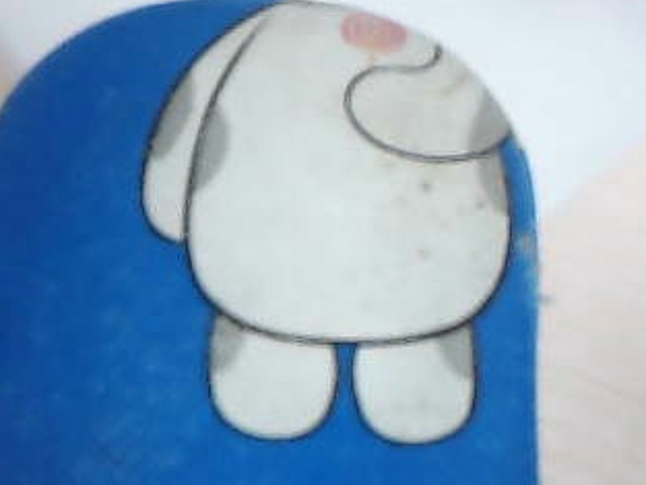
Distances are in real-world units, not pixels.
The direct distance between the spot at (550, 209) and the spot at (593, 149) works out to 0.024 m.
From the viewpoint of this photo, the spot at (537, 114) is 0.282 m away.
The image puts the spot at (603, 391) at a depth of 0.257 m.
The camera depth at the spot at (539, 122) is 0.281 m.
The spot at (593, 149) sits 0.280 m from the camera.
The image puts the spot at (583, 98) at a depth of 0.285 m.
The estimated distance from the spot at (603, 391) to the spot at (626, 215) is 0.053 m.
